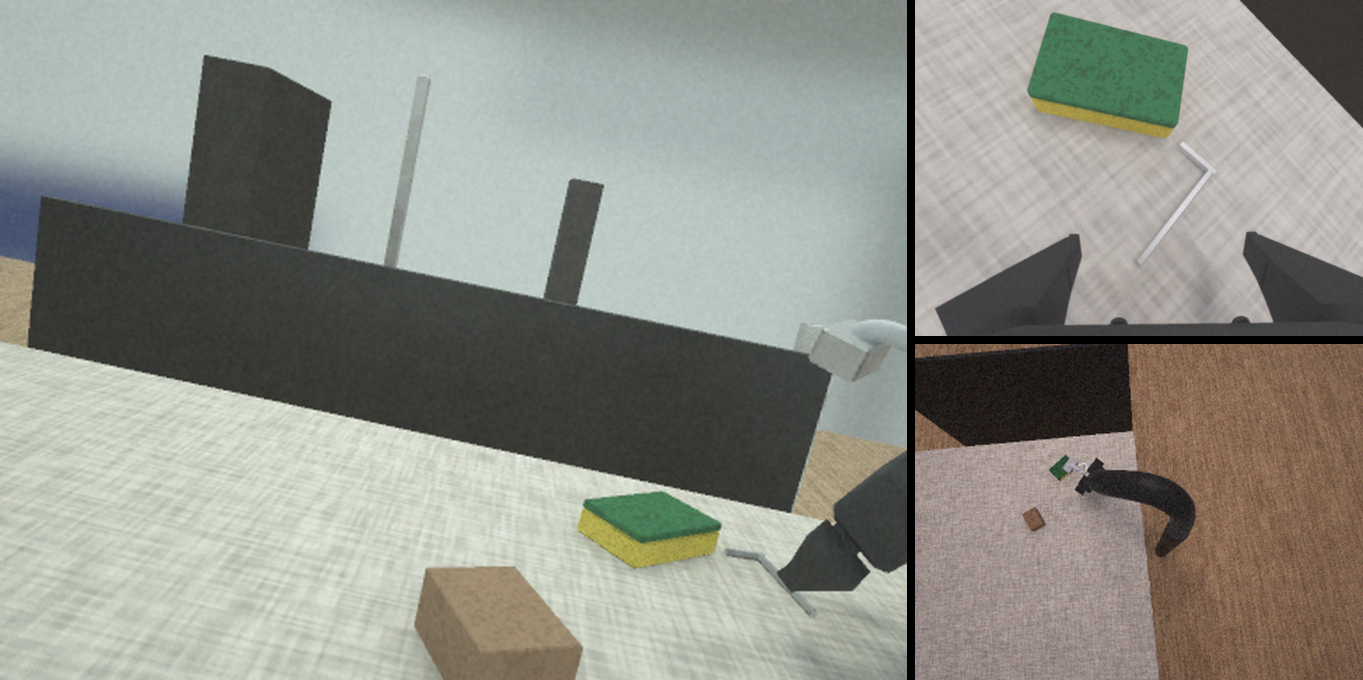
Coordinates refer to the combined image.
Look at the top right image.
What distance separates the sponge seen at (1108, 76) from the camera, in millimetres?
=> Close to 157mm.
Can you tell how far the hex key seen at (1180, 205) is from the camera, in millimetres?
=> Close to 166mm.
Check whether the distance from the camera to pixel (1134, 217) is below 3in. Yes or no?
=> no
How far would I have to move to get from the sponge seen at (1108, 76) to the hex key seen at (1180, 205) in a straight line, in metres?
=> Around 0.094m.
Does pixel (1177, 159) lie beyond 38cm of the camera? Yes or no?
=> no
